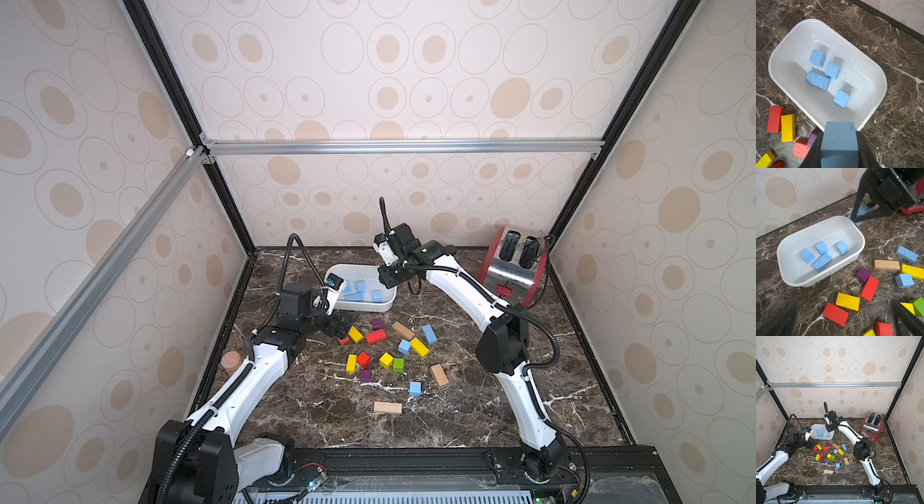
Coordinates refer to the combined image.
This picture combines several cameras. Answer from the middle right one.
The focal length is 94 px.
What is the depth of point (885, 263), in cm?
29.5
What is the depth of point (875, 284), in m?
0.265
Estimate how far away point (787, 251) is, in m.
0.309
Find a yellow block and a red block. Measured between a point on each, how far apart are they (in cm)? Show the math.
Yellow block: pixel (848, 301), depth ≈ 24.6 cm
Red block: pixel (835, 313), depth ≈ 23.3 cm
Gap across the image ≈ 3.8 cm
Depth gap = 24.6 − 23.3 = 1.3 cm
Distance = √(gap across the image² + depth gap²) = √(3.8² + 1.3²) = 4.0 cm
